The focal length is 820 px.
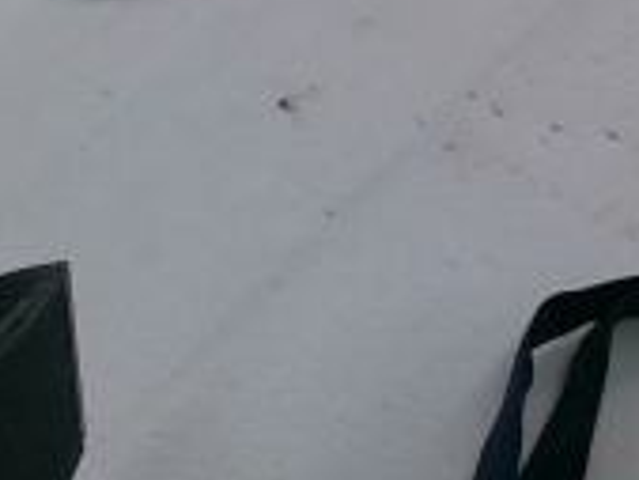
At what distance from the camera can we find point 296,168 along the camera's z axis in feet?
0.731

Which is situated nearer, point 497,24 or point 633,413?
point 633,413

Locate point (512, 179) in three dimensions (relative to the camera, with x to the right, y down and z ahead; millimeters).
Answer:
(49, -15, 210)

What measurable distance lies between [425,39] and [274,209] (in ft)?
0.248

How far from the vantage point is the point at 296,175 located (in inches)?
8.70

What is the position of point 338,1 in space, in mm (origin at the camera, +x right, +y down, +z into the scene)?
(6, -76, 266)

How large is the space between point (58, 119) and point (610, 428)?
0.585ft

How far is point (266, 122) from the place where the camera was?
235mm

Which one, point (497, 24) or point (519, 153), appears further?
point (497, 24)

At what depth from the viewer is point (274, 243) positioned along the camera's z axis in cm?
20.7

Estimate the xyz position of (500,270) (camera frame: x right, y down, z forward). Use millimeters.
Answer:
(42, 7, 193)

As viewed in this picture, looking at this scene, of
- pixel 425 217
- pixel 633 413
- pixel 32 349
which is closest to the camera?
pixel 32 349

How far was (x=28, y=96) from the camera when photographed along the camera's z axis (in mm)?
259

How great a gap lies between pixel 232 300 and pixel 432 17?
0.114 metres

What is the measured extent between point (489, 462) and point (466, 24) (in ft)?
0.466

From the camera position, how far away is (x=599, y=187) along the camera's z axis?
0.204m

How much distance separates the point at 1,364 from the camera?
3.10 inches

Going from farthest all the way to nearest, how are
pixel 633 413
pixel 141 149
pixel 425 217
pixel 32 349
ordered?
pixel 141 149
pixel 425 217
pixel 633 413
pixel 32 349

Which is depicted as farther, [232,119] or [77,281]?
[232,119]

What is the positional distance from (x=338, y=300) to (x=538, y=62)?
96 millimetres

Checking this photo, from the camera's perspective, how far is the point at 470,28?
9.77 inches

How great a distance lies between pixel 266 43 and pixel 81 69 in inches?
2.37

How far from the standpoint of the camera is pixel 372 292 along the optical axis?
19.4cm
